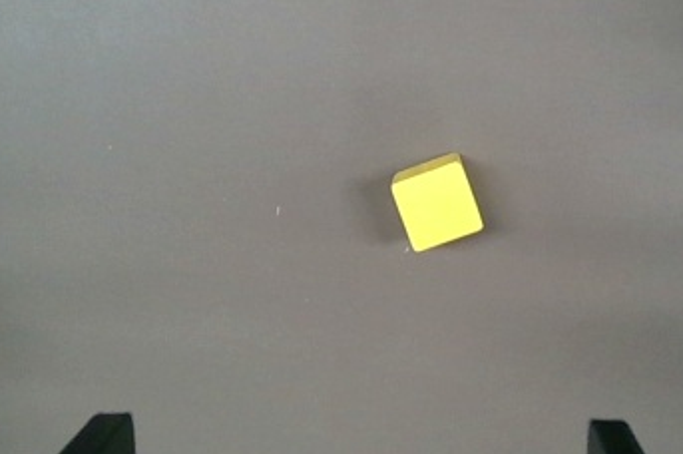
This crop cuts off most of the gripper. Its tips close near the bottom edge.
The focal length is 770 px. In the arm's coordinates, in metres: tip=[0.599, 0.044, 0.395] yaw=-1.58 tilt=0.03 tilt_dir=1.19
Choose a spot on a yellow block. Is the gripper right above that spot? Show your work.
Yellow block: at (435, 196)
Going straight down, the gripper lands at: (413, 194)
Gap right in the image ≈ 0.014 m
Gap up in the image ≈ -0.002 m
Image right, in the arm's axes = (cos(yaw), sin(yaw)) = (cos(-1.58), sin(-1.58)) = (-0.009, -1.000)
Image up, in the arm's axes = (-sin(yaw), cos(yaw)) = (1.000, -0.009)
Move = gap right × image right + gap up × image up = 0.014 × (-0.009, -1.000) + (-0.002) × (1.000, -0.009) = (-0.002, -0.014) m
Goal = tip + move = (0.599, 0.044) + (-0.002, -0.014) = (0.597, 0.030) m
Length of the move = √((-0.002)² + (-0.014)²) = 0.014 m
Lined up (within 0.02 m)? 0.014 < 0.02, so yes
